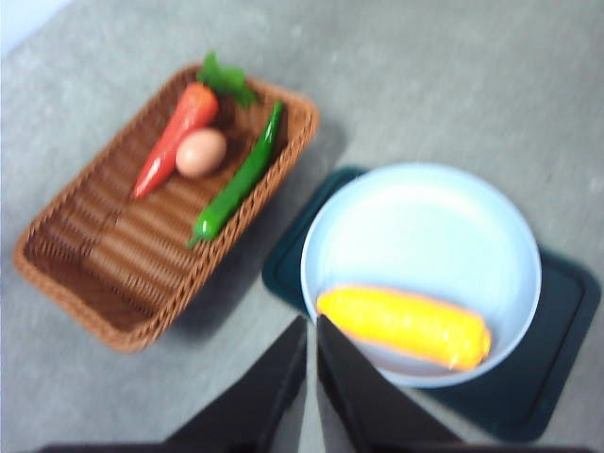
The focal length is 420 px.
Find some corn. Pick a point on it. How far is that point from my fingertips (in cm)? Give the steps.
Where the fingertips would meet: pixel (312, 327), depth ≈ 12.3 cm
Corn: pixel (425, 327), depth ≈ 32.5 cm
Ahead = object depth − fingertip depth = 32.5 − 12.3 = 20.2 cm
Right of the fingertips ≈ 8.7 cm
Down from the fingertips ≈ 4.9 cm
Total distance = √(ahead² + right² + down²) = √(20.2² + 8.7² + 4.9²) = 22.5 cm
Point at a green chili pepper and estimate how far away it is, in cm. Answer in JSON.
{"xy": [219, 211], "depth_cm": 41.2}
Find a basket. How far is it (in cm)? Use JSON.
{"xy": [106, 252], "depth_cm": 45.6}
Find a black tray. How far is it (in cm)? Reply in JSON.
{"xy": [511, 401], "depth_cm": 33.2}
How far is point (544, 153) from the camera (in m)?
0.44
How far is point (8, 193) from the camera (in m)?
0.54
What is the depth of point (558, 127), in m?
0.45
